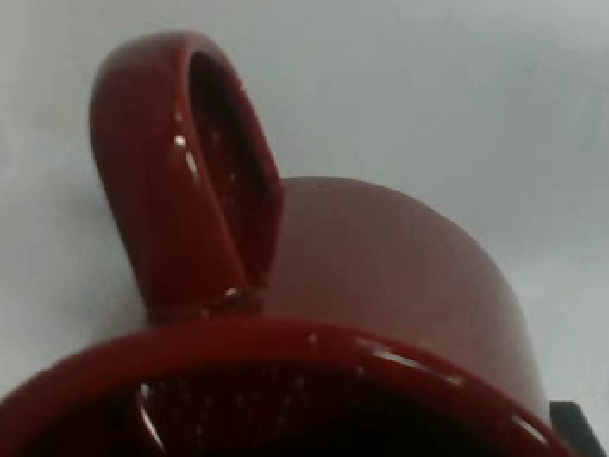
the spot at pixel 549,361 z distance from camera (millimetres) = 255
3D distance between the spot at pixel 459,166 and the spot at pixel 549,361 (millimetres) = 53
the spot at pixel 339,85 to the spot at pixel 466,199 straight line (millimetres) = 42
